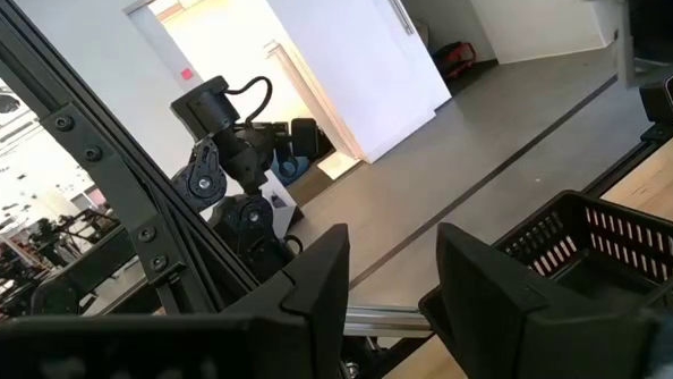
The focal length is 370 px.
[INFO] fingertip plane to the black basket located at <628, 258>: 13.0 centimetres
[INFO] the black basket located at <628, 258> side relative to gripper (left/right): right
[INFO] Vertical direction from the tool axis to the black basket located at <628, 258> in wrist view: down
